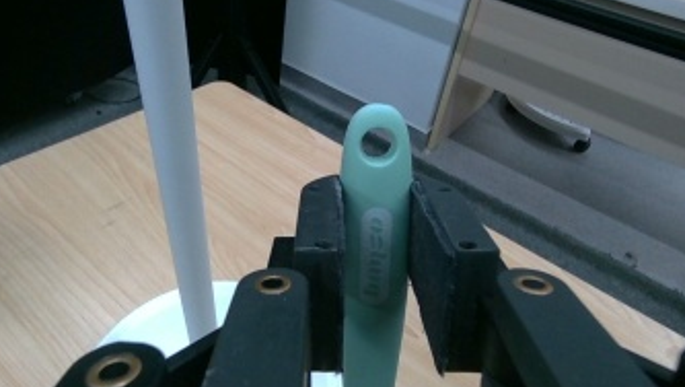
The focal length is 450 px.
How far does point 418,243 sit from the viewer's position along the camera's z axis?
9.6 centimetres

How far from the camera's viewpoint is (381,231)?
0.106m

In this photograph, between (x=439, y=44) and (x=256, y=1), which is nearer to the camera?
(x=439, y=44)

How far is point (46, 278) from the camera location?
16.23 inches

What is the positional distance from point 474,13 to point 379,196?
1411 mm

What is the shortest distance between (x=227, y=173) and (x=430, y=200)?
48.9 cm

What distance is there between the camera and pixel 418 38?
4.778 ft

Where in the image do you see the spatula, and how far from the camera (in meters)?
(375, 248), 0.108 meters

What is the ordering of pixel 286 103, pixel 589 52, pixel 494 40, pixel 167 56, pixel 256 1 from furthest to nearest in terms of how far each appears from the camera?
pixel 286 103, pixel 256 1, pixel 494 40, pixel 589 52, pixel 167 56

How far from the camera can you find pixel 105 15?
56.10 inches

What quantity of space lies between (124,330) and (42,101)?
4.450 ft

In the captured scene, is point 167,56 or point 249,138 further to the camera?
point 249,138

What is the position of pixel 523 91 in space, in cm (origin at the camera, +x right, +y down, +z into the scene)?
(55.7, -31.4, 137.4)

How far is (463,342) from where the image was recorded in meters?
0.080

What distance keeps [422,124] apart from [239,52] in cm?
68.4

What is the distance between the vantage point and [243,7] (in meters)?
1.307

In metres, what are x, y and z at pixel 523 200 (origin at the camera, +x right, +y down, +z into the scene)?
(0.617, 0.024, 1.532)

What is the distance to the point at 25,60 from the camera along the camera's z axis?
130.0cm
